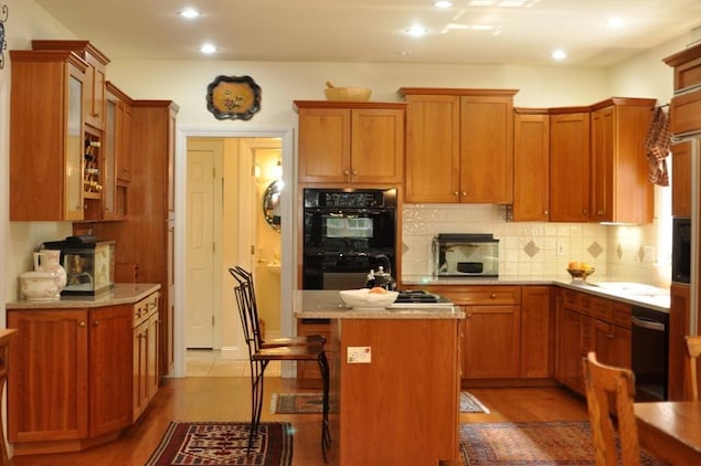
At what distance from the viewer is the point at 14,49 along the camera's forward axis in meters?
4.07

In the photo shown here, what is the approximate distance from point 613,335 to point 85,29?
4.35 metres

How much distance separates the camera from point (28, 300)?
4.04 meters

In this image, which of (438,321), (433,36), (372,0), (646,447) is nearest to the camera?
(646,447)

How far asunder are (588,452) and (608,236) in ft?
8.64

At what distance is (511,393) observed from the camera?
18.3 feet

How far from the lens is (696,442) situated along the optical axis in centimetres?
196

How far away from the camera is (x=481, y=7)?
4436 millimetres

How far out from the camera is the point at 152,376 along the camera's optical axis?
4.98m

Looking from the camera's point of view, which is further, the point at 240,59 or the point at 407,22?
the point at 240,59

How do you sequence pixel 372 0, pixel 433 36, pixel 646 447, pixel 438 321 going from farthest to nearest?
1. pixel 433 36
2. pixel 372 0
3. pixel 438 321
4. pixel 646 447

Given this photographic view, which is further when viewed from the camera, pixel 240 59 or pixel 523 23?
pixel 240 59

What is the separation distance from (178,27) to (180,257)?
2.01m

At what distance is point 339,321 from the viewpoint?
3518mm

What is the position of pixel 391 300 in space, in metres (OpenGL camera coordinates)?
(0.21, -0.35, -3.53)

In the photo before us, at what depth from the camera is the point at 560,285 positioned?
5577 millimetres

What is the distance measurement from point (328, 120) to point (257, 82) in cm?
84

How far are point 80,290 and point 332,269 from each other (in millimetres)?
2014

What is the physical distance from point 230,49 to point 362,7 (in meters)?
1.57

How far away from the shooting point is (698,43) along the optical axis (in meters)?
3.88

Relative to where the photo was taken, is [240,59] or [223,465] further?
[240,59]

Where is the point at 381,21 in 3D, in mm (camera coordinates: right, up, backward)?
(215, 1468, -4768)

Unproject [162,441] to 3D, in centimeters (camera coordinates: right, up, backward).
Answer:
(-118, -131, -432)
